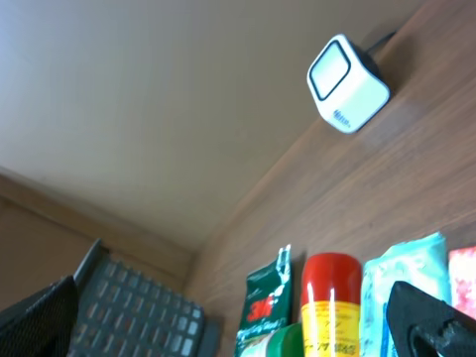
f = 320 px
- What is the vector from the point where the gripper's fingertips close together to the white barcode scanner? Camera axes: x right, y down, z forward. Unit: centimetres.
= (16.0, -15.5, 34.6)
